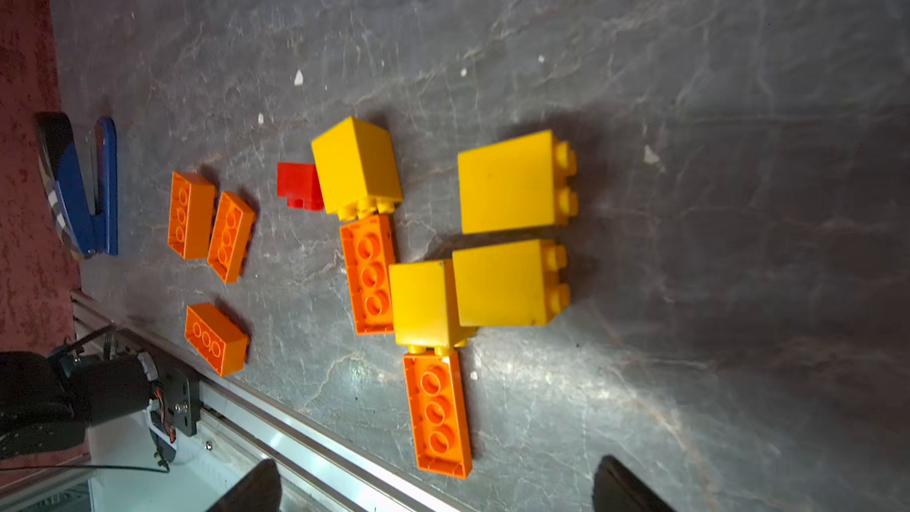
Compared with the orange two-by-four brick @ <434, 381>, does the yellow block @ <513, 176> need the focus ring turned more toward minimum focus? yes
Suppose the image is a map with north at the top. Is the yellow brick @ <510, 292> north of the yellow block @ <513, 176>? no
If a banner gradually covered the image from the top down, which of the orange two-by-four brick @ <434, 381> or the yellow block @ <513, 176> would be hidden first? the yellow block
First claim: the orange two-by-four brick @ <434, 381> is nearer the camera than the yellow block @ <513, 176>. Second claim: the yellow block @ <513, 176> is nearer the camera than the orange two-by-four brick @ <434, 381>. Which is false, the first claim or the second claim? the first claim
